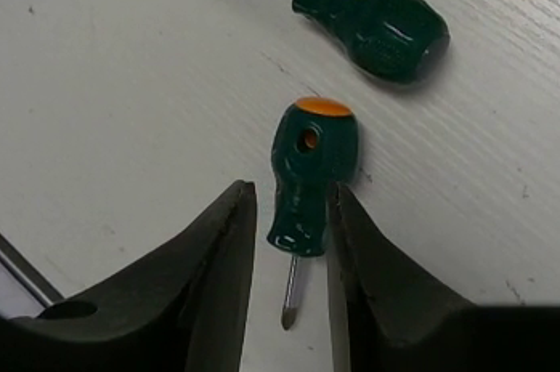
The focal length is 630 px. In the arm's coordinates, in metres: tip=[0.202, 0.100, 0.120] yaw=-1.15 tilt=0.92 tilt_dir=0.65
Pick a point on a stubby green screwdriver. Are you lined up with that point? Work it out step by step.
Stubby green screwdriver: pixel (313, 167)
Going straight down, the gripper lands at: (380, 167)
Error right in the image: about -0.019 m
Error up in the image: about 0.002 m
Image right, in the arm's axes = (cos(yaw), sin(yaw)) = (cos(-1.15), sin(-1.15)) = (0.408, -0.913)
Image up, in the arm's axes = (-sin(yaw), cos(yaw)) = (0.913, 0.408)
Move = error right * image right + error up * image up = -0.019 * (0.408, -0.913) + 0.002 * (0.913, 0.408) = (-0.006, 0.018) m
Goal = tip + move = (0.202, 0.100) + (-0.006, 0.018) = (0.196, 0.118) m
Distance to move = sqrt((-0.006)^2 + 0.018^2) = 0.019 m
Lined up (within 0.02 m)? 0.019 < 0.02, so yes
